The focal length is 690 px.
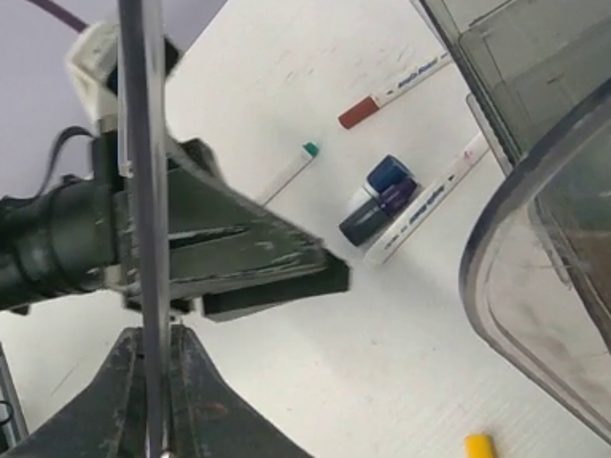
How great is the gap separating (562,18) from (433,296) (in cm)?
20.8

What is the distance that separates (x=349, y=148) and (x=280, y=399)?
0.204 m

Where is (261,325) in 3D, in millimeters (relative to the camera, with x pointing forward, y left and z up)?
(527, 35, -74)

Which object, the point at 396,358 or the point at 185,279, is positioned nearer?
the point at 185,279

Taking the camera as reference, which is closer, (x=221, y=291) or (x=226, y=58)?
(x=221, y=291)

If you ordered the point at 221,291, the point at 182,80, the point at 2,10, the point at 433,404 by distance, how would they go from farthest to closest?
1. the point at 182,80
2. the point at 2,10
3. the point at 433,404
4. the point at 221,291

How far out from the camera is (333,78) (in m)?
0.606

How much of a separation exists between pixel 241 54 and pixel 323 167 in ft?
0.653

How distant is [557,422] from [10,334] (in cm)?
55.6

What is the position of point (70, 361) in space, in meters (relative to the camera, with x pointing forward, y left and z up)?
(0.633, 0.226, -0.129)

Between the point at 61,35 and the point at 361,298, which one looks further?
the point at 61,35

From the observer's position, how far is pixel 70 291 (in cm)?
34.7

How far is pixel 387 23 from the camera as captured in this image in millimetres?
601

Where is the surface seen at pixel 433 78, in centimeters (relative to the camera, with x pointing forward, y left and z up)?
(54.7, -9.2, 11.2)

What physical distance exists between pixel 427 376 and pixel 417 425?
0.101 ft

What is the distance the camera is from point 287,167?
0.588m

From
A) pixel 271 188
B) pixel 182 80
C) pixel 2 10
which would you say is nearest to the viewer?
pixel 271 188

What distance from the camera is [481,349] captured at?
1.416ft

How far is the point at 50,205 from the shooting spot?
0.339 meters

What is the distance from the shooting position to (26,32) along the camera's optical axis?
26.90 inches

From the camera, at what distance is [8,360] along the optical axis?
694 mm

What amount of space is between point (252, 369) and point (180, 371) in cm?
41.3

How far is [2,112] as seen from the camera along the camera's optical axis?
2.336ft
